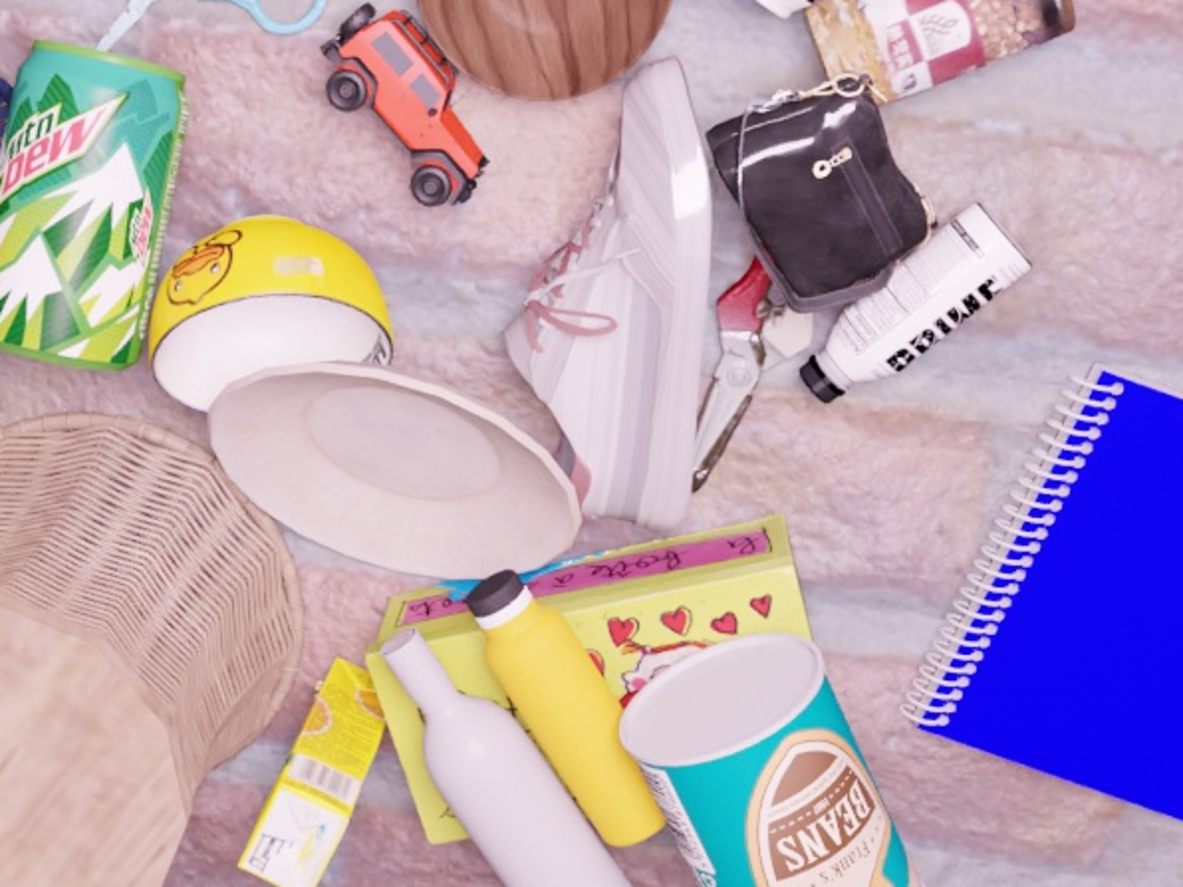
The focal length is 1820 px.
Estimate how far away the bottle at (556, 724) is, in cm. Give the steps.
Opposite edges: (485, 577), (647, 837)
Physical size ~ 14.8 cm
Apparent size = sqrt((647 - 485)**2 + (837 - 577)**2) = 306 px
Depth = focal length * physical size / apparent size = 1820 * 14.8 / 306 = 88.0 cm
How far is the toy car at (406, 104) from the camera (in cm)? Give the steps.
Opposite edges: (338, 26), (477, 181)
Physical size ~ 9.8 cm
Apparent size = sqrt((477 - 338)**2 + (181 - 26)**2) = 208 px
Depth = focal length * physical size / apparent size = 1820 * 9.8 / 208 = 85.8 cm
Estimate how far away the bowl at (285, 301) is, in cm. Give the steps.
Opposite edges: (147, 340), (378, 283)
Physical size ~ 11.6 cm
Apparent size = sqrt((378 - 147)**2 + (340 - 283)**2) = 238 px
Depth = focal length * physical size / apparent size = 1820 * 11.6 / 238 = 88.7 cm
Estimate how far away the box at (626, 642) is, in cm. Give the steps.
Opposite edges: (385, 727), (810, 627)
Physical size ~ 22.5 cm
Apparent size = sqrt((810 - 385)**2 + (727 - 627)**2) = 437 px
Depth = focal length * physical size / apparent size = 1820 * 22.5 / 437 = 93.7 cm
